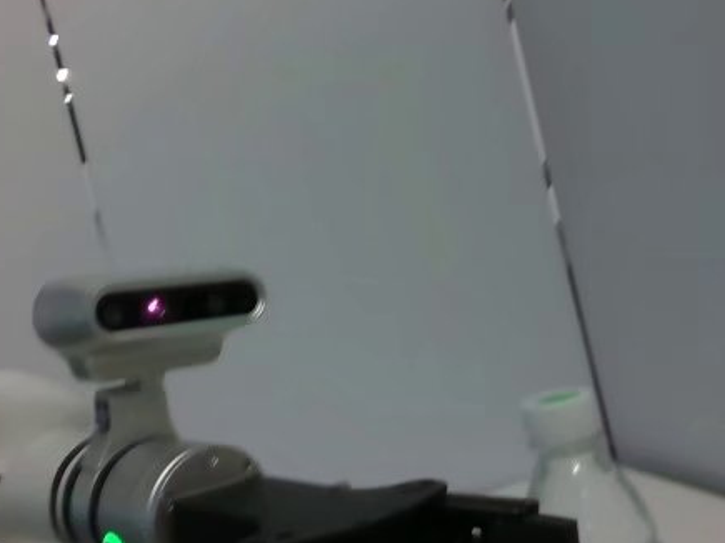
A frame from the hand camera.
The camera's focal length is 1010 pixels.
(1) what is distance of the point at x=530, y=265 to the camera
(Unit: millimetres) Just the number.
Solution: 927
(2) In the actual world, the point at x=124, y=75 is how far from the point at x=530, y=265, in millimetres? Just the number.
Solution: 395
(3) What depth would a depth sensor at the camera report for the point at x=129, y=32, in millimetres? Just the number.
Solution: 830
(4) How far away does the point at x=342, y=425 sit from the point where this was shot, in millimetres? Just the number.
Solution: 881
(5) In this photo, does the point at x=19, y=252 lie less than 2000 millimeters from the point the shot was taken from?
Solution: Yes
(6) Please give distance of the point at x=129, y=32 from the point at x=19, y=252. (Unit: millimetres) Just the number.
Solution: 199
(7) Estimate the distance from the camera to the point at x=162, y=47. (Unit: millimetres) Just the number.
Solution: 837
